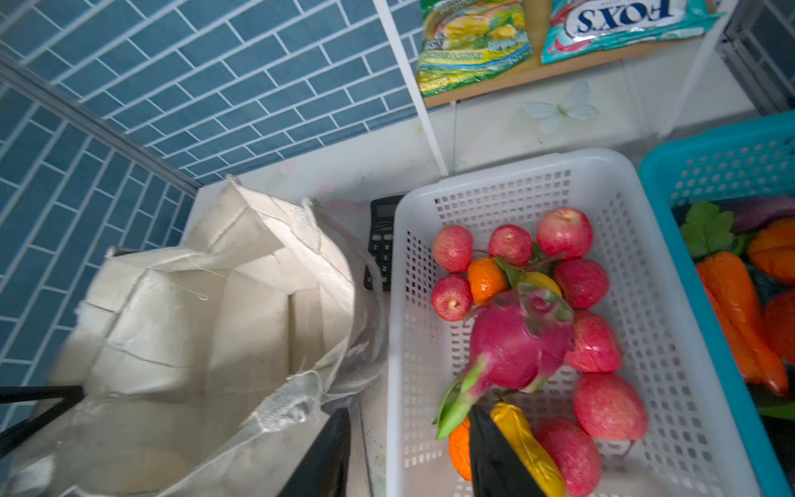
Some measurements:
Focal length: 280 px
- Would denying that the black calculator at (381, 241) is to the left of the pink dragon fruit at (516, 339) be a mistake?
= yes
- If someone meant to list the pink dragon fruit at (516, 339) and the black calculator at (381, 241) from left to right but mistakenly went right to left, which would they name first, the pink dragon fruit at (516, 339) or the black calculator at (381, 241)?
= the pink dragon fruit
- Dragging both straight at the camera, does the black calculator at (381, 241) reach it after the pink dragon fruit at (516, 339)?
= yes
